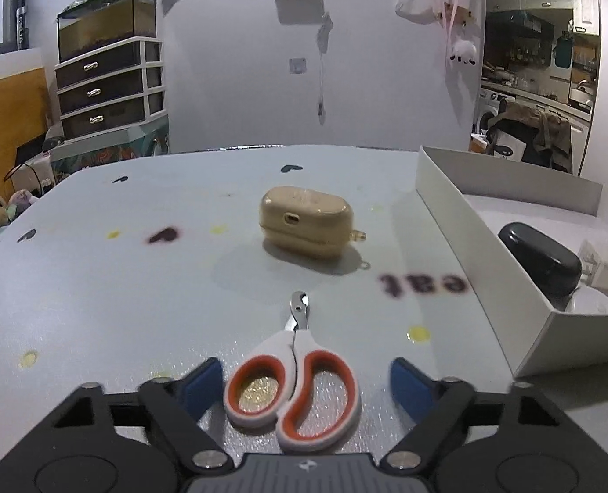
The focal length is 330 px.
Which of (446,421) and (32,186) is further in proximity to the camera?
(32,186)

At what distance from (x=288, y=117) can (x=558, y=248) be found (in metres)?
1.031

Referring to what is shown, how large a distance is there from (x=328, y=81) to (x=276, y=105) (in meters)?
0.194

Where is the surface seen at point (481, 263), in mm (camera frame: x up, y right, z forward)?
(-8, 119, 197)

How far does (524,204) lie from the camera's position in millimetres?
344

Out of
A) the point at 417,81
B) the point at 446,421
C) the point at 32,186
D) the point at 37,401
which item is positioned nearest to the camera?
the point at 446,421

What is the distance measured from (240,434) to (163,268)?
15.0 centimetres

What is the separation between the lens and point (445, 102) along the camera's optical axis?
1044 mm

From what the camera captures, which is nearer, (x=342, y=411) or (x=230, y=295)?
(x=342, y=411)

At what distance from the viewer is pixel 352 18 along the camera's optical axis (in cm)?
89.8

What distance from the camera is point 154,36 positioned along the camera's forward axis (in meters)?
0.874

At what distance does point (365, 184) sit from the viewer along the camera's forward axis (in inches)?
14.42

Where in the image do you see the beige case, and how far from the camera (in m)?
(306,222), 0.226 m

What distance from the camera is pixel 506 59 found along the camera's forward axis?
8.208 feet

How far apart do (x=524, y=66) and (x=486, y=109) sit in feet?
2.449

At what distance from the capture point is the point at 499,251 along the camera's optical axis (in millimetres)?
171

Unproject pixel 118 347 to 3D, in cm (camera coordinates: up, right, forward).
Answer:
(-5.8, -11.2, 16.8)

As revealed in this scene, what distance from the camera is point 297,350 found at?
160 millimetres
